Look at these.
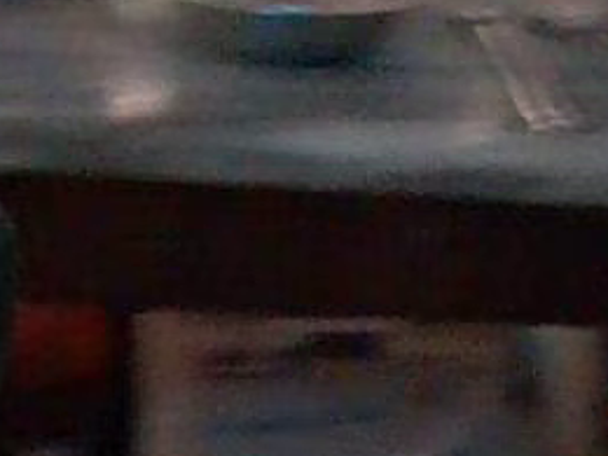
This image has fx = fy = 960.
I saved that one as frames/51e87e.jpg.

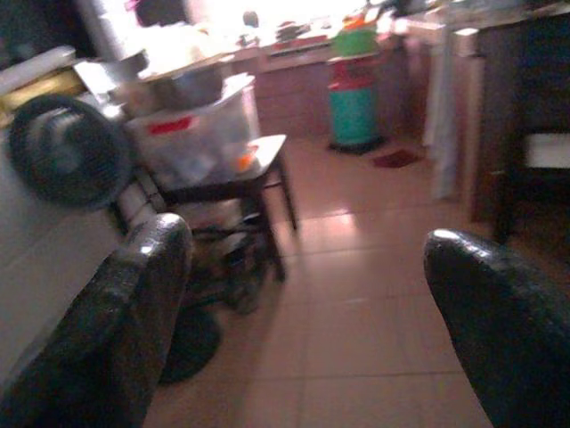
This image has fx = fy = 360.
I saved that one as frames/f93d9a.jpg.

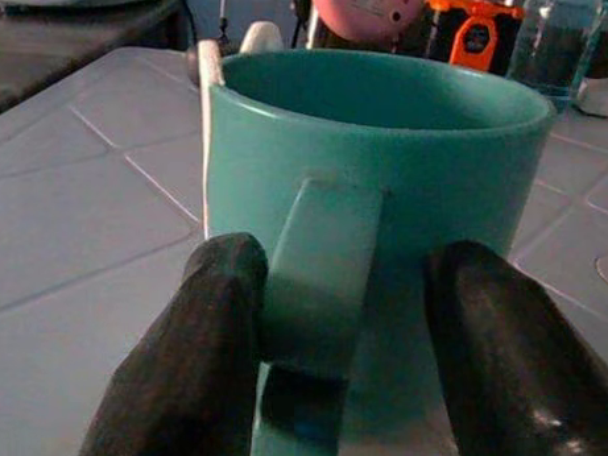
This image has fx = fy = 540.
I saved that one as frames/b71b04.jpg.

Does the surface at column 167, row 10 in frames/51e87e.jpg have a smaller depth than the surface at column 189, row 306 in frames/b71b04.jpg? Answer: No.
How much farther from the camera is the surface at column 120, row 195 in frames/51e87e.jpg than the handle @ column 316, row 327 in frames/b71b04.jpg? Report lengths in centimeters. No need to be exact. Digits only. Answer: 25
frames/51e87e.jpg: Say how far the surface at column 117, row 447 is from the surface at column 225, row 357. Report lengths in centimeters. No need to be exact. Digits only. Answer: 19
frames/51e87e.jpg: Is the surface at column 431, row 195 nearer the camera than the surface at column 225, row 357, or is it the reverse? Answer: surface at column 431, row 195
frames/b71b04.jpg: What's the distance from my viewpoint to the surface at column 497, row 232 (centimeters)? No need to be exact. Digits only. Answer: 12
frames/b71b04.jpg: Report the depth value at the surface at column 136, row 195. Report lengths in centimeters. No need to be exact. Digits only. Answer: 27
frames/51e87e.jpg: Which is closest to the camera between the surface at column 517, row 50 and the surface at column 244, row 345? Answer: surface at column 517, row 50
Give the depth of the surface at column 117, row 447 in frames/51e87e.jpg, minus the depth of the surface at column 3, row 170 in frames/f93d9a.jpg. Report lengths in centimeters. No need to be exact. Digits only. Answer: 19
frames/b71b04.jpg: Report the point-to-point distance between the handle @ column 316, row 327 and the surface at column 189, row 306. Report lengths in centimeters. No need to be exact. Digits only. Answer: 2
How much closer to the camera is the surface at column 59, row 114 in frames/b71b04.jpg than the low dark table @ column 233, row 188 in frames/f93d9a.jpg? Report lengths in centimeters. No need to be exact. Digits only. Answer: 77
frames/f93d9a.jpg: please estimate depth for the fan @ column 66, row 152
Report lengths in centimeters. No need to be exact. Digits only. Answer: 79
